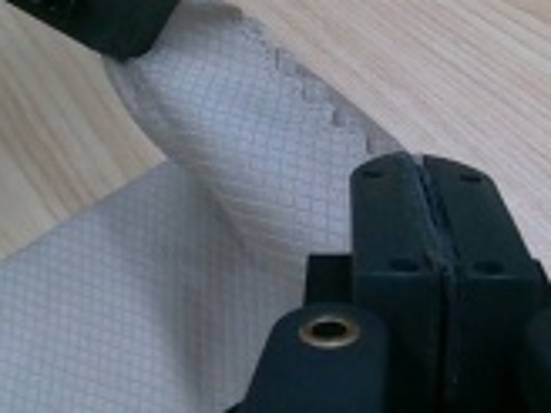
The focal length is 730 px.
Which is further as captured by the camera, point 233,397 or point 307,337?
point 233,397

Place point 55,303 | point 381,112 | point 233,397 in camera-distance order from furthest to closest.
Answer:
1. point 381,112
2. point 55,303
3. point 233,397

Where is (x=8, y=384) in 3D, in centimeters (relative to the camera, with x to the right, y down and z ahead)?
(-6.8, 4.6, 19.8)

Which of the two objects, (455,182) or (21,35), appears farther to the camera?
(21,35)

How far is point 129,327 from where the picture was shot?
0.660 ft

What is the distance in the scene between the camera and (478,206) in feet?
0.266

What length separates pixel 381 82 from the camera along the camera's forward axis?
0.794 ft

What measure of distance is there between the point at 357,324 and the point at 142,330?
142 millimetres

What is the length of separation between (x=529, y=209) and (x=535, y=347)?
15.2 cm

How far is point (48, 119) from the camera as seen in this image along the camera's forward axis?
9.90 inches

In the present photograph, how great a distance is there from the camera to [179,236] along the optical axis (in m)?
0.214

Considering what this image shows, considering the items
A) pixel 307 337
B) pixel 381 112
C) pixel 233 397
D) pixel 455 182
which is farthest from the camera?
pixel 381 112

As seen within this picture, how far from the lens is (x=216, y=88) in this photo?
0.161 meters

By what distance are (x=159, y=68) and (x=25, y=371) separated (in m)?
0.089

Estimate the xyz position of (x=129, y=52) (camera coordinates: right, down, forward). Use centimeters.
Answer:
(-3.3, -3.5, 17.0)

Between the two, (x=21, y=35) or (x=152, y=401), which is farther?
(x=21, y=35)

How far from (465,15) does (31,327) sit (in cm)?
17.5

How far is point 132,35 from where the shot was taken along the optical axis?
165 millimetres

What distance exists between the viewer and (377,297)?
70mm

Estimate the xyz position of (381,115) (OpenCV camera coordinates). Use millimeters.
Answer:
(35, -29, 234)

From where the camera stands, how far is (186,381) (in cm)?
19.0

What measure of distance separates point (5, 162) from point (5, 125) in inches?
0.63

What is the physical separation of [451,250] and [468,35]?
0.636ft
